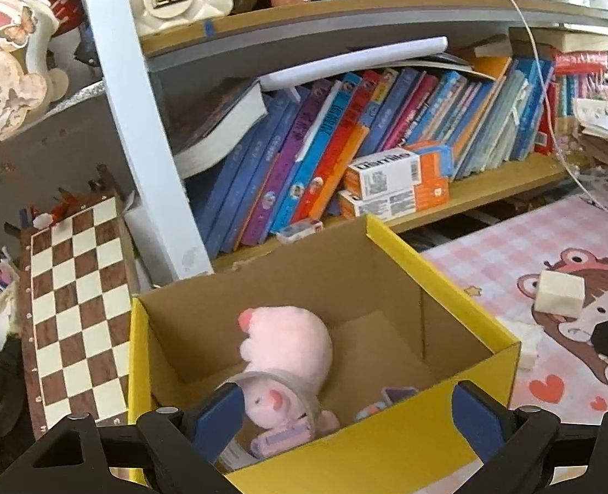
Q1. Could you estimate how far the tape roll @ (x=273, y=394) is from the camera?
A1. The estimated depth of the tape roll @ (x=273, y=394) from the camera is 306 mm.

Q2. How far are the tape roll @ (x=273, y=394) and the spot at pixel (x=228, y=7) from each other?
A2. Measured point to point, the tape roll @ (x=273, y=394) and the spot at pixel (x=228, y=7) are 367 mm apart.

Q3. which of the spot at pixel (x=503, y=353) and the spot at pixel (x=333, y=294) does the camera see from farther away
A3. Comparing how far the spot at pixel (x=503, y=353) and the spot at pixel (x=333, y=294) are from the camera, the farther is the spot at pixel (x=333, y=294).

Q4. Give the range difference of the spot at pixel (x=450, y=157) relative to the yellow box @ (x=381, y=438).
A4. From the viewpoint, the spot at pixel (x=450, y=157) is farther than the yellow box @ (x=381, y=438) by approximately 325 mm.

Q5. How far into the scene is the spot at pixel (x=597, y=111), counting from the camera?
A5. In camera coordinates, the spot at pixel (x=597, y=111) has a depth of 615 mm.

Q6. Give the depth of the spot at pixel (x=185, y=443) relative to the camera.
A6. Looking through the camera, the spot at pixel (x=185, y=443) is about 79 mm away.

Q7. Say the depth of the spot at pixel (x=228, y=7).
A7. By my estimate, the spot at pixel (x=228, y=7) is 362 mm from the camera.

